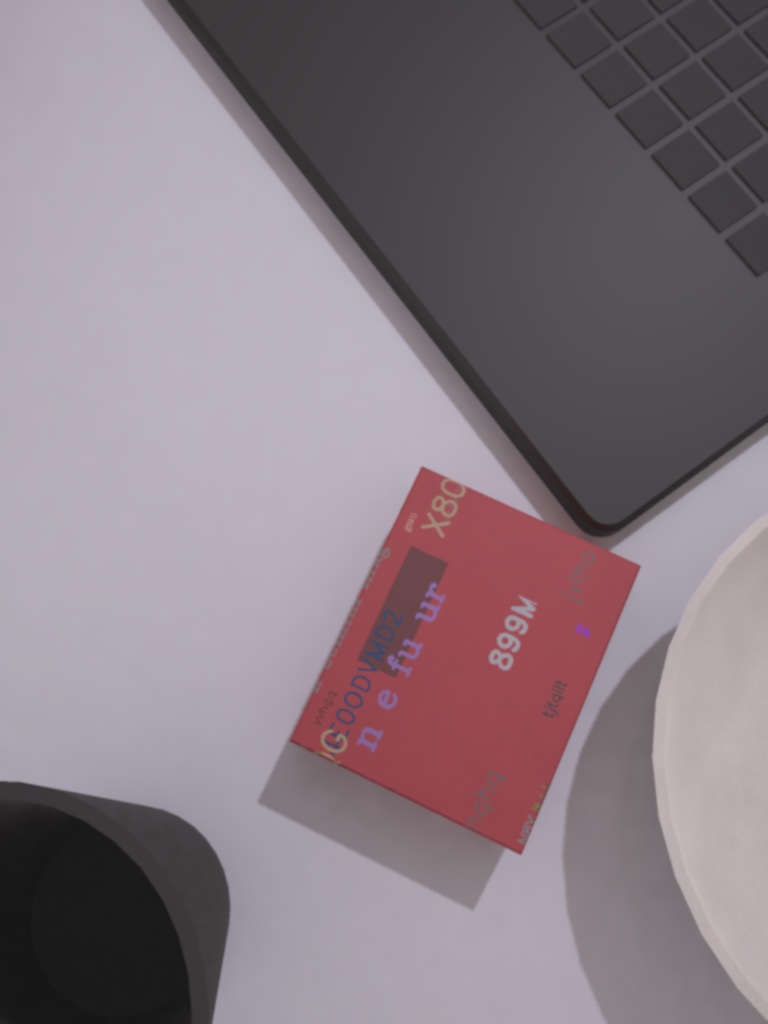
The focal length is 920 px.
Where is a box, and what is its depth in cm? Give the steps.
Location: (468, 658)
Opposite edges: (405, 797), (535, 518)
Span in pixels = sqrt((535 - 405)**2 + (797 - 518)**2) = 308 px
Actual span ~ 8.5 cm
Distance = focal length * actual span / span in pixels = 920 * 8.5 / 308 = 25.4 cm
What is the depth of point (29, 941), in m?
0.26
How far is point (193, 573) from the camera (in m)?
0.29
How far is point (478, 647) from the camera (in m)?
0.26
